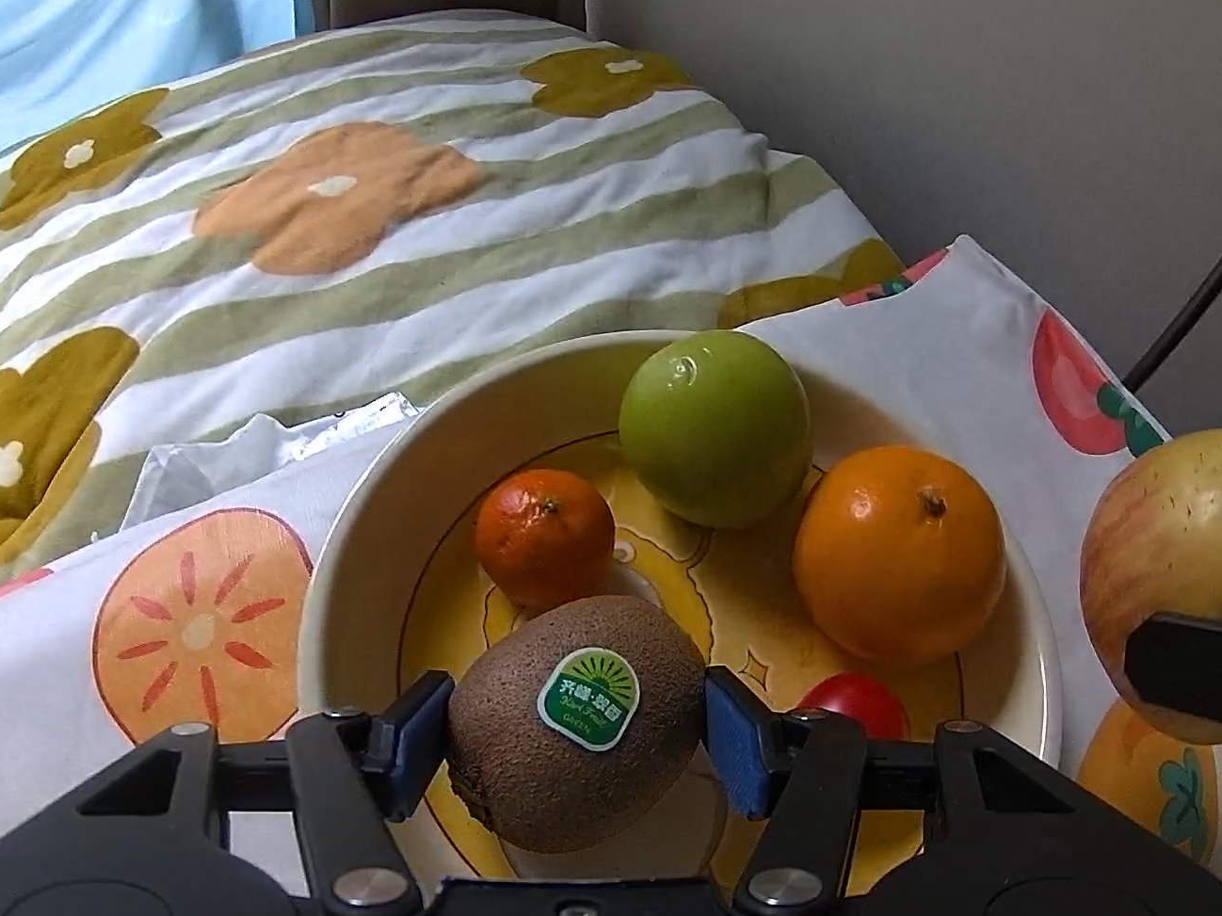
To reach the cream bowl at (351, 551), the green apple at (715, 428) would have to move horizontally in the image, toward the left.
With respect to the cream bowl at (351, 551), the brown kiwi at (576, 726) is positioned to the right in the frame.
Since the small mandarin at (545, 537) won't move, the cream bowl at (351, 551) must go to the right in the image to meet it.
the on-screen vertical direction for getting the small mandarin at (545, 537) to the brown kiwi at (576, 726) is down
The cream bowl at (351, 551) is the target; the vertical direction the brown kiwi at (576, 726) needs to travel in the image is up.
